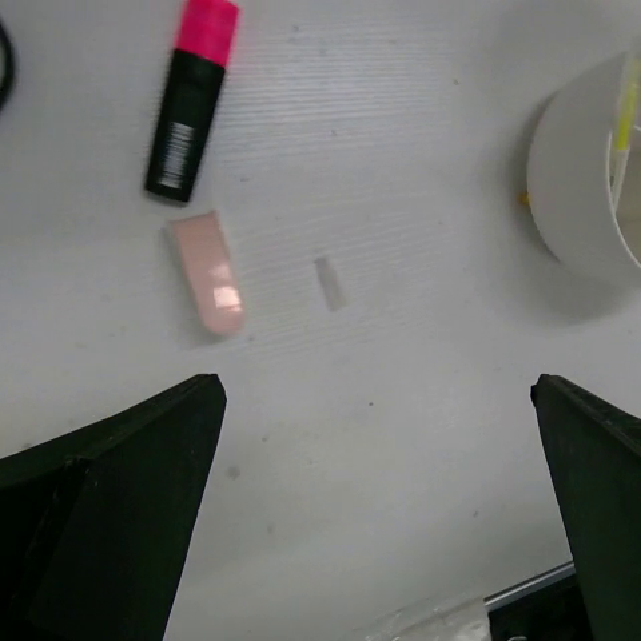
Input: Does moving the pink eraser at pixel (200,241) to the image centre require decreasing its x-coordinate?
Output: No.
Input: Starting at the middle of the photo, does the path to the pink eraser at pixel (200,241) head away from or towards the left border?
Output: Towards.
